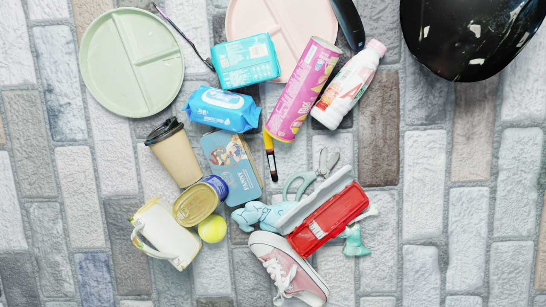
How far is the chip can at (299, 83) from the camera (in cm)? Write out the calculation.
Edge pixels: (329, 42), (277, 139)
Actual size across the line of sight ≈ 22.2 cm
Size in pixels = √((329 − 277)² + (139 − 42)²) = 110 px
Focal length ≈ 390 px
Distance = focal length × actual size / size in pixels = 390 × 22.2 / 110 = 78.7 cm
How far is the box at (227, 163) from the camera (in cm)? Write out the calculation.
Edge pixels: (216, 128), (248, 201)
Actual size across the line of sight ≈ 17.5 cm
Size in pixels = √((248 − 216)² + (201 − 128)²) = 80 px
Distance = focal length × actual size / size in pixels = 390 × 17.5 / 80 = 85.3 cm
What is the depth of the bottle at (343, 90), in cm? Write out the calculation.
Edge pixels: (380, 42), (320, 122)
Actual size across the line of sight ≈ 20.8 cm
Size in pixels = √((380 − 320)² + (122 − 42)²) = 100 px
Distance = focal length × actual size / size in pixels = 390 × 20.8 / 100 = 81.1 cm
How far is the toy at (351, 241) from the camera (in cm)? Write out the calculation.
Edge pixels: (346, 225), (359, 256)
Actual size across the line of sight ≈ 7.5 cm
Size in pixels = √((359 − 346)² + (256 − 225)²) = 34 px
Distance = focal length × actual size / size in pixels = 390 × 7.5 / 34 = 86.0 cm
